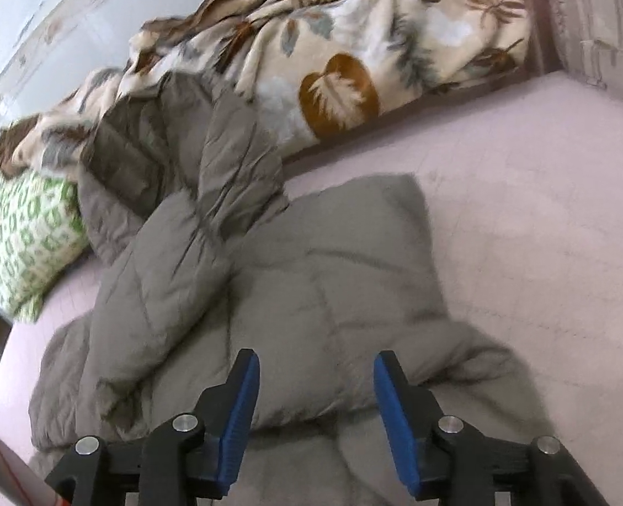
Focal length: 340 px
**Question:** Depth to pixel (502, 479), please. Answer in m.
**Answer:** Approximately 0.058 metres.

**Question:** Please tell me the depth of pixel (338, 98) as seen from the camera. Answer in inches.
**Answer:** Looks like 16.7 inches.

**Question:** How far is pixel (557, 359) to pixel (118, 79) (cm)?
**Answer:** Close to 76.2 centimetres.

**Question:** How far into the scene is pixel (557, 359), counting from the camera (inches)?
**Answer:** 6.5 inches from the camera.

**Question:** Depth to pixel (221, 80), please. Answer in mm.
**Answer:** Estimated at 357 millimetres.

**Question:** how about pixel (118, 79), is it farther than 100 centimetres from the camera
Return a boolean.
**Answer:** False

